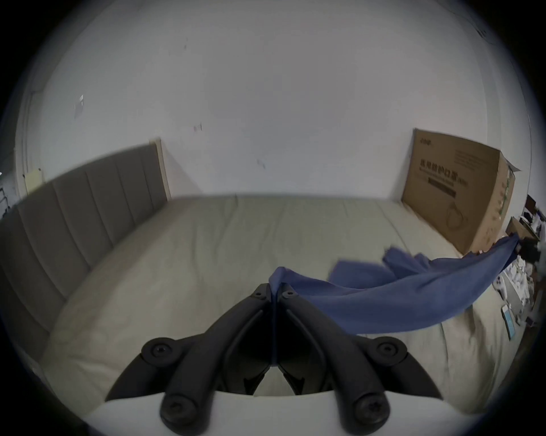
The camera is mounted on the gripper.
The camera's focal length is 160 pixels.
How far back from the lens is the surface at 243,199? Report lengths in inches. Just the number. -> 31.5
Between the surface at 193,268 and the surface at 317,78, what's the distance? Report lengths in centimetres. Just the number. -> 94.6
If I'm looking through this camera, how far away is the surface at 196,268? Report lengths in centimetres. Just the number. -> 38.5
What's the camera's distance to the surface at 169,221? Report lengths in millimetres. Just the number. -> 606
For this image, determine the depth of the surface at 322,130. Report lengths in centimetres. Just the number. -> 71.3
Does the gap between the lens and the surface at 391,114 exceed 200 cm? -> No.
